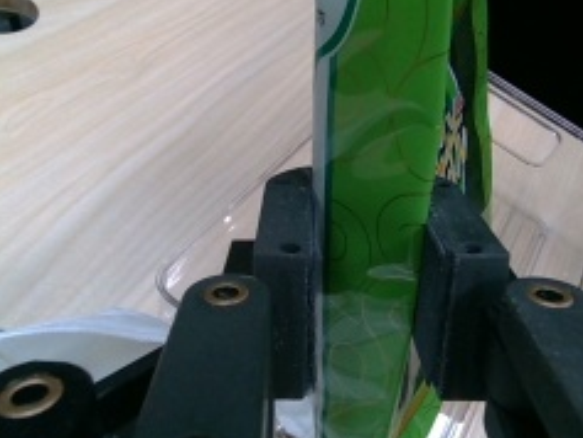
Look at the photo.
Is the spot at 412,15 located more distant from the camera compared to the spot at 146,134? (yes/no)

No

How far does the camera sit from the spot at 1,45?

Approx. 0.355 meters

the spot at 161,1 further than 0.2 meters from cam
(yes/no)

Yes

